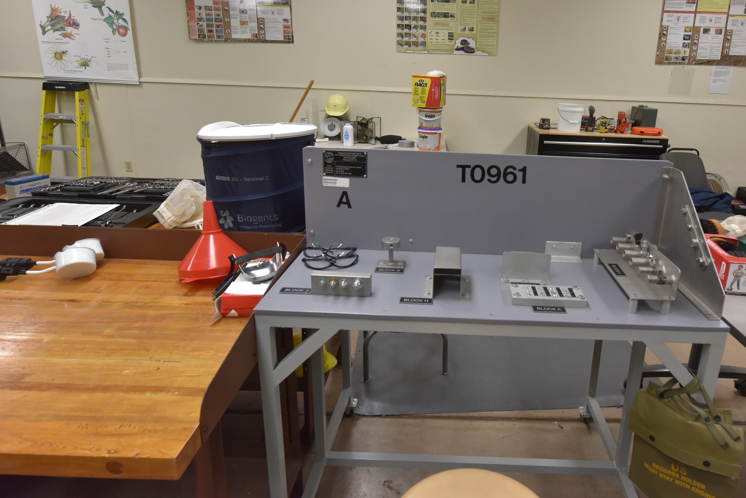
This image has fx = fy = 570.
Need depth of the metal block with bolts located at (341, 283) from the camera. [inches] Somewhere near 54.8 in.
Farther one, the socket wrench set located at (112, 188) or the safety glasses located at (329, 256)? The socket wrench set, by depth.
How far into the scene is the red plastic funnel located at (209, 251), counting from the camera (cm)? It's roughly 156.8 cm from the lens.
